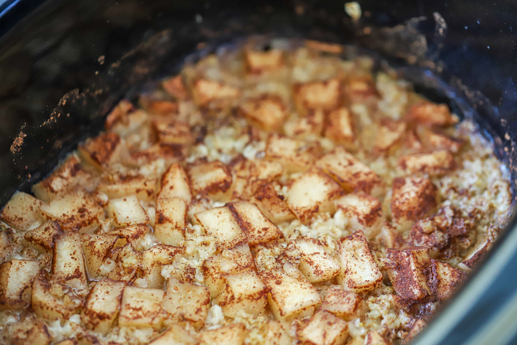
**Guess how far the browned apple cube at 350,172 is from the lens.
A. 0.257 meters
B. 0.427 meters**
A

